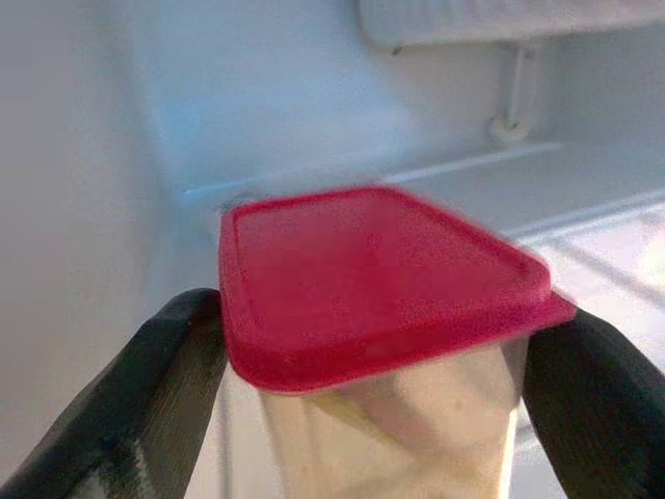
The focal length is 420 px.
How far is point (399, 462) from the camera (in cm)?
8.6
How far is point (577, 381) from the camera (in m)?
0.07
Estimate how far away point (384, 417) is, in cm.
7.9
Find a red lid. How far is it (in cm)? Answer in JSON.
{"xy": [356, 283], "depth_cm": 8.7}
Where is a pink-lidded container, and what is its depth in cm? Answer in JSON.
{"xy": [381, 316], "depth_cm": 7.4}
